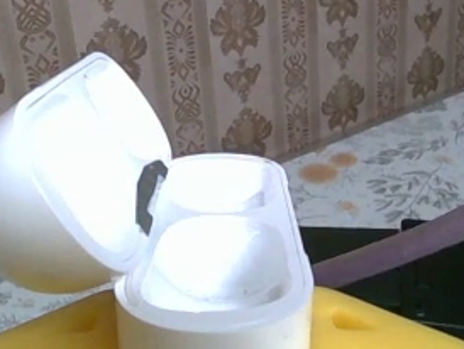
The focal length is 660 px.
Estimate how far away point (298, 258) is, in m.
0.076
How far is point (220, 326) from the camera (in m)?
0.062
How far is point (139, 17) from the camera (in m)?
0.642
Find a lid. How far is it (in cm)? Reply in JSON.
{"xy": [56, 180], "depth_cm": 6.3}
